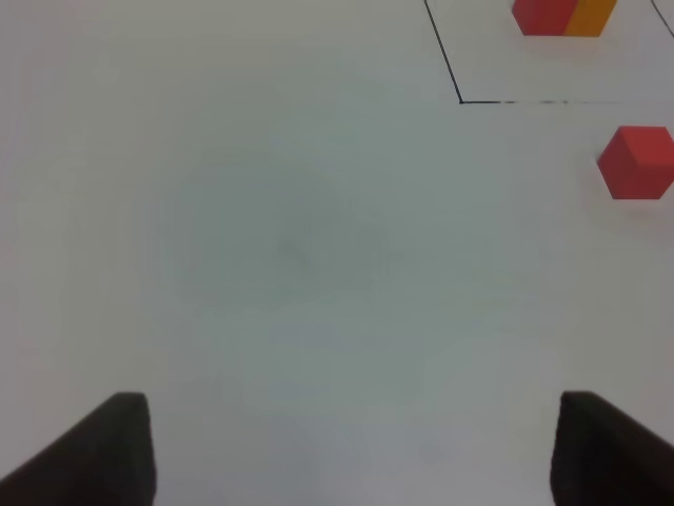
Operator: How distant is the red block at (639, 160) from the gripper fingertips? In millimetres, please. Reply in plain English.
Robot: 410 mm.
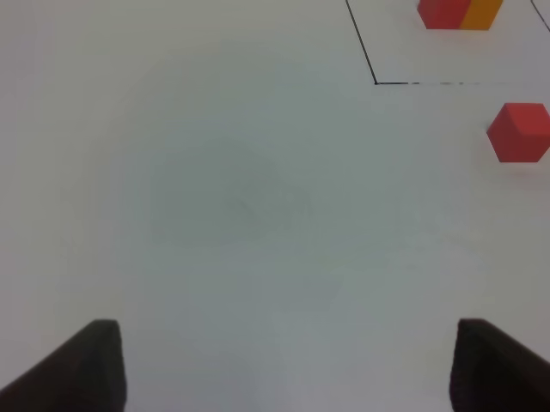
Operator: How distant is the red block at (520, 132) from the gripper fingertips? In millimetres, please. Reply in plain English.
Robot: 409 mm.
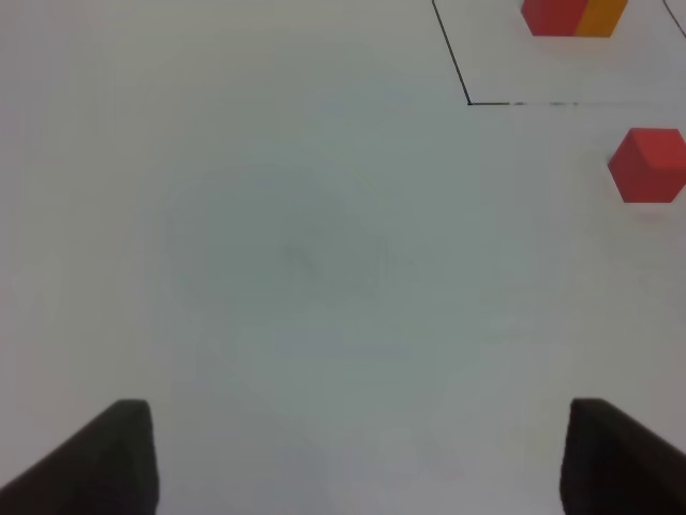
Operator: How distant is the red cube at (647, 163) from the gripper fingertips? In millimetres, please. Reply in plain English.
Robot: 410 mm.
